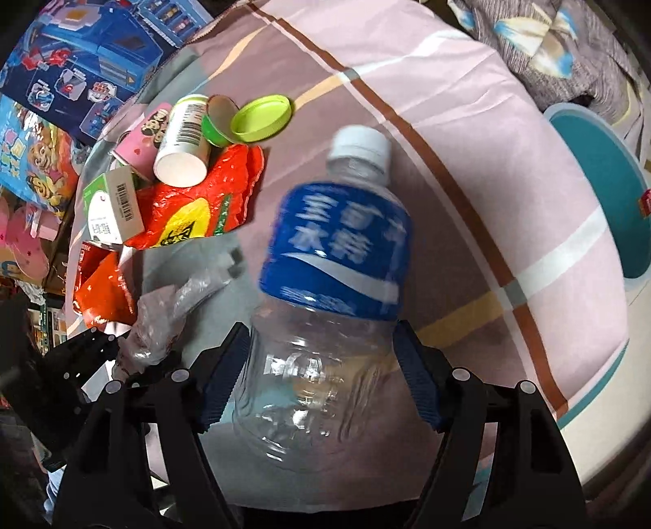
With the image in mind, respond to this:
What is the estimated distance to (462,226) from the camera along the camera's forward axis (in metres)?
0.123

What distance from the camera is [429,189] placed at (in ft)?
0.437

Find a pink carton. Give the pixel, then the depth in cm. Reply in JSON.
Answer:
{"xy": [138, 143], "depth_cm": 19.4}

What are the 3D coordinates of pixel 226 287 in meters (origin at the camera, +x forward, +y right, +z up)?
(0.171, -0.069, -0.018)

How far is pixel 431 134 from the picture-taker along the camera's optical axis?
0.136m

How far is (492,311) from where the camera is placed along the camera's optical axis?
108 millimetres

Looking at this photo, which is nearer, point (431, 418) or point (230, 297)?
point (431, 418)

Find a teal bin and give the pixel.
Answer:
[618, 183]

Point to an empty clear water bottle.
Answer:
[326,309]

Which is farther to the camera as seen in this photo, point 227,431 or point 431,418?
point 227,431

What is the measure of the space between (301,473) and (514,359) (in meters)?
0.145

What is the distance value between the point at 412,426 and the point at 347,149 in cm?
15.0

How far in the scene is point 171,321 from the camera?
14.7cm

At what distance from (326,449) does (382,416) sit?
40 mm

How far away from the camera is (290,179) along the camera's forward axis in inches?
6.66

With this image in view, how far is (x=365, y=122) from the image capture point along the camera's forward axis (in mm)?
157

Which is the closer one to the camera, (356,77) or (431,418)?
(431,418)

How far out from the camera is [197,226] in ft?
0.599

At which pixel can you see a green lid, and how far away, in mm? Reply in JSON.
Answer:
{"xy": [263, 118], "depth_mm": 188}

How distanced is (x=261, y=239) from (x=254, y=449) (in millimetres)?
147

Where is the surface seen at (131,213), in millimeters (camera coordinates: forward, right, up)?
(187, -183, 48)
